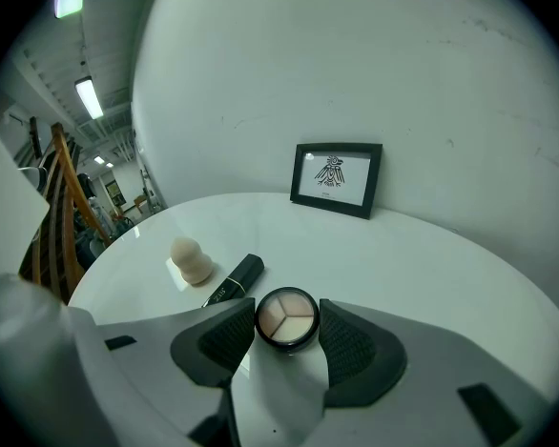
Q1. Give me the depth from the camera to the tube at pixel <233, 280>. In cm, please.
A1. 12.8 centimetres

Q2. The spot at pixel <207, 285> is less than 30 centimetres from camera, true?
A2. yes

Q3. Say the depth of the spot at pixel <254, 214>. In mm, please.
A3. 277 millimetres

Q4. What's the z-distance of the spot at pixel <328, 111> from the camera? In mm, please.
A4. 201 millimetres

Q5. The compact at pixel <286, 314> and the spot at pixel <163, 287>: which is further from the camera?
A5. the spot at pixel <163, 287>

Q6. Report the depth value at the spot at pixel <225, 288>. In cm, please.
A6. 12.1 centimetres

